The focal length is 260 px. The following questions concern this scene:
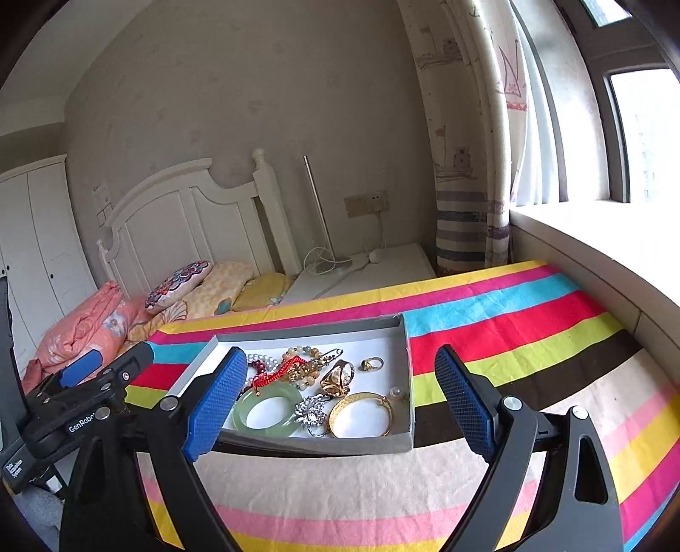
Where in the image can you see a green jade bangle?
[266, 410]

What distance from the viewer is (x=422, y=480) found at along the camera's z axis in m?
0.15

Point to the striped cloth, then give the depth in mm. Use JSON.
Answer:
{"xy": [510, 323], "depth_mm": 277}

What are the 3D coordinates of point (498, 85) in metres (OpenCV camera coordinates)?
(0.297, -0.369, 0.324)

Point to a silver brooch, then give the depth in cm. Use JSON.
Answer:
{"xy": [313, 412], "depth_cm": 22.7}

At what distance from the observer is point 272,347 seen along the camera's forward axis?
0.36m

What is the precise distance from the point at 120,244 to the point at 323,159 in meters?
1.44

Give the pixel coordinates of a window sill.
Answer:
(595, 238)

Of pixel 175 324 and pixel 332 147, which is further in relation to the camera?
pixel 332 147

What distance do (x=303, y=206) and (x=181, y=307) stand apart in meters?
0.66

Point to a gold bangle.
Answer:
(361, 416)

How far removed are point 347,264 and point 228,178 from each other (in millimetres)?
688

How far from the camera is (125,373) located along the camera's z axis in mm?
118

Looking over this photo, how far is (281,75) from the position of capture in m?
0.86

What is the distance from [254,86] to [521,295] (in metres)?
1.25

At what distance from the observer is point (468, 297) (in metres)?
0.36

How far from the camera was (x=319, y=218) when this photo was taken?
1.04 metres

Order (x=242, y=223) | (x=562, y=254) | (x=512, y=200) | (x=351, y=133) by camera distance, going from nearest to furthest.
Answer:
1. (x=562, y=254)
2. (x=512, y=200)
3. (x=351, y=133)
4. (x=242, y=223)

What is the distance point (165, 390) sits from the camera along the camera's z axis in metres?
0.31

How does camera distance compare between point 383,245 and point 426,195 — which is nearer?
point 426,195

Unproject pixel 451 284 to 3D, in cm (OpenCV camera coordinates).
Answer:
(18.1, 0.7, 40.7)

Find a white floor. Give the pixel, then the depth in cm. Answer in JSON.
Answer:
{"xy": [382, 382], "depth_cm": 25.8}

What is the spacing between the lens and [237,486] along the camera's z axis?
166 mm
